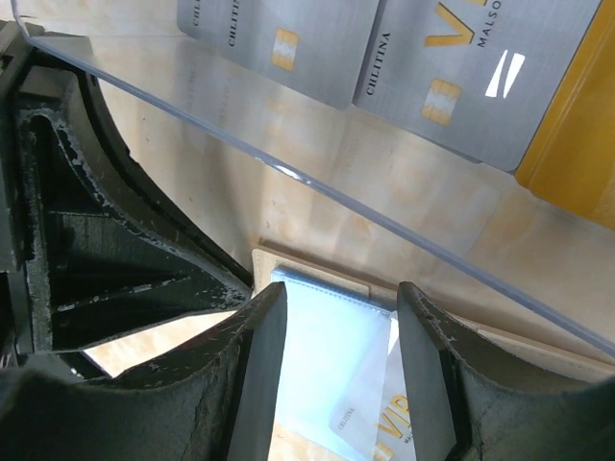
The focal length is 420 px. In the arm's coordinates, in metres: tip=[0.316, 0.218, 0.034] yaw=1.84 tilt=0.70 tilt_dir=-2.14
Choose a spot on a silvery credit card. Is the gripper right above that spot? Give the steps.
Silvery credit card: pixel (467, 62)
Where the gripper would land: (366, 269)
Error right in the image ≈ 0.035 m
Error up in the image ≈ 0.075 m
Image right, in the arm's axes = (cos(yaw), sin(yaw)) = (cos(1.84), sin(1.84)) = (-0.266, 0.964)
Image up, in the arm's axes = (-sin(yaw), cos(yaw)) = (-0.964, -0.266)
Move = error right × image right + error up × image up = 0.035 × (-0.266, 0.964) + 0.075 × (-0.964, -0.266) = (-0.082, 0.014) m
Goal = tip + move = (0.316, 0.218) + (-0.082, 0.014) = (0.234, 0.232) m
Length of the move = √((-0.082)² + 0.014²) = 0.083 m
Lined up (within 0.02 m)? 0.083 ≥ 0.02, so no
